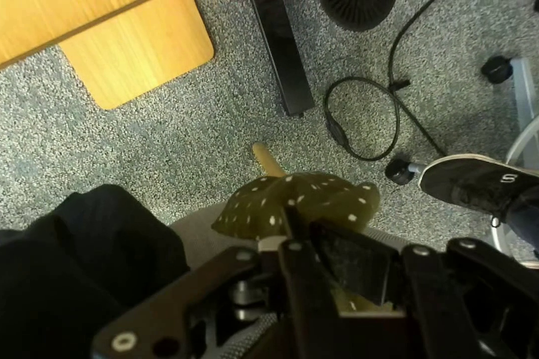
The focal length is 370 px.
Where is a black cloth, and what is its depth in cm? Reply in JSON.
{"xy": [41, 282], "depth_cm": 12.0}
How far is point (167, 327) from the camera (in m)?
0.089
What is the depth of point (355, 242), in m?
0.131
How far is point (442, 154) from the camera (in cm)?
108.3
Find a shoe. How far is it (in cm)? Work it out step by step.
Position in the image: (469, 181)
Endpoints: (481, 211), (493, 159)
Size in the image = √((493 - 481)² + (211 - 159)²) = 53 px
True size ≈ 12.2 cm
Depth = focal length × true size / size in the image = 370 × 12.2 / 53 = 85.2 cm
